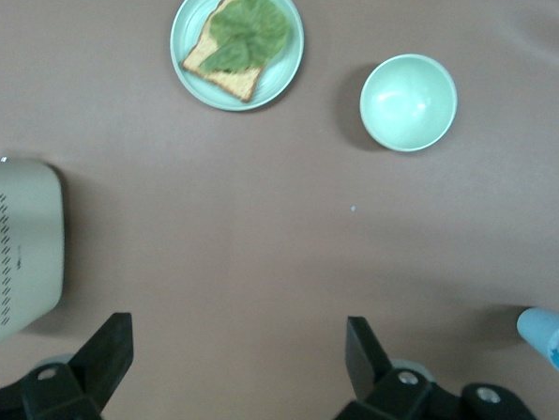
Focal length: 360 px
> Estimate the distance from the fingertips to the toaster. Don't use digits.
forty-three centimetres
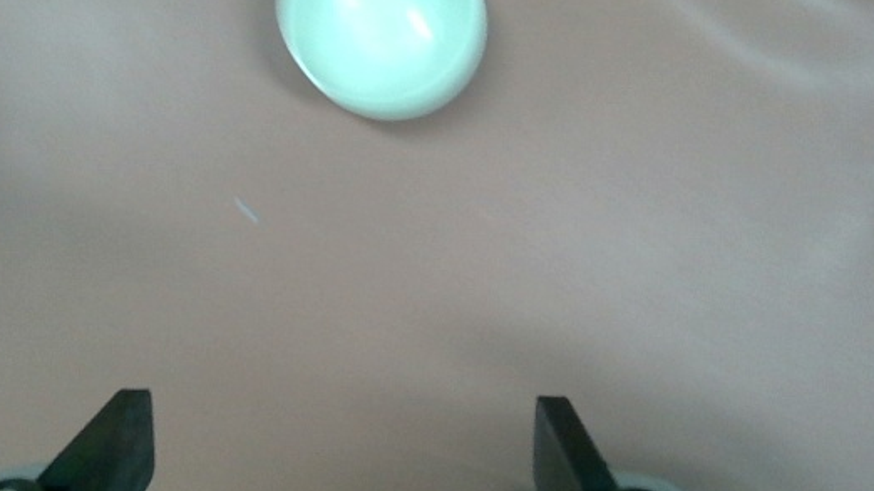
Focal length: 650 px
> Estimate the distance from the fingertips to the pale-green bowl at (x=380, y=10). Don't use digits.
thirty-seven centimetres
